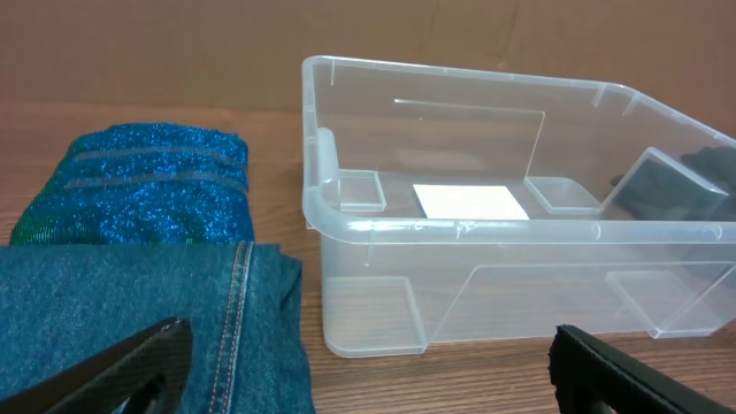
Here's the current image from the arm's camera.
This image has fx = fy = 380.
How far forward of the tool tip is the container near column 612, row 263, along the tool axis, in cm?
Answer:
12.1 centimetres
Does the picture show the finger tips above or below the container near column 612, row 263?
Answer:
below
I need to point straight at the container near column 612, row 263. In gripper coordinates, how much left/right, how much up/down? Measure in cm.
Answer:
15.1 centimetres right, 6.0 centimetres down
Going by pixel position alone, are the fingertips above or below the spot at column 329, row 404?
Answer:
above
